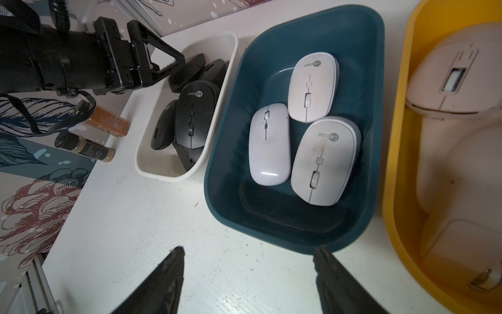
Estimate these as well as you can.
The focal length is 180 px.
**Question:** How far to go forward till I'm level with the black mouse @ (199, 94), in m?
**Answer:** Approx. 0.191 m.

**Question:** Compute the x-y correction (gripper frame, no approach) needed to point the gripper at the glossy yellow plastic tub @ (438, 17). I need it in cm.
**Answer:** It's 17.6 cm to the right and 12.2 cm up.

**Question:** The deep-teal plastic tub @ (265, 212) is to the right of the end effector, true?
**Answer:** Yep.

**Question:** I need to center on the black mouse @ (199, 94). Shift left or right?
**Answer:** Left!

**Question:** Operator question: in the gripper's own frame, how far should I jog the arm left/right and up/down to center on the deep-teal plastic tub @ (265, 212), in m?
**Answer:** Aligning the claw with the deep-teal plastic tub @ (265, 212) in gripper coordinates takes 0.019 m to the right and 0.070 m down.

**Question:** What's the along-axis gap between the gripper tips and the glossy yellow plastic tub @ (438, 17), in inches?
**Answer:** 5.5 in.

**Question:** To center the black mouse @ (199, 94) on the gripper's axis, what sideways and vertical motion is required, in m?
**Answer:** The alignment correction needed for the black mouse @ (199, 94) in the gripper's own frame is 0.071 m to the left and 0.049 m up.

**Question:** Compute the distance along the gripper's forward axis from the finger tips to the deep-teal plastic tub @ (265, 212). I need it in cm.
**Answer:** The deep-teal plastic tub @ (265, 212): 10.6 cm.

